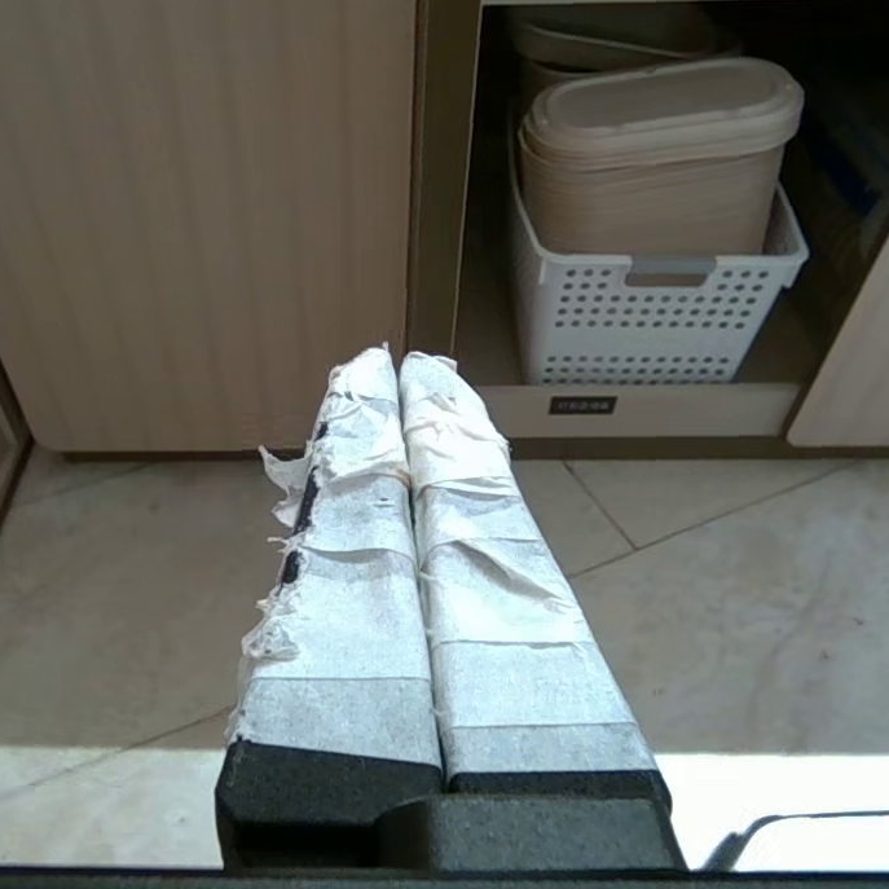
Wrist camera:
Q1. Tell me whether the container seen at (650, 142) needs to go down or up in the image to reach the white basket seen at (632, 321).
A1. down

Q2. Camera stays still; the white basket seen at (632, 321) moves. Right or left to be horizontally centred?
A2. left

Q3. Is the container seen at (650, 142) too wide for fingers limited to a 9.6 cm opening?
A3. Yes

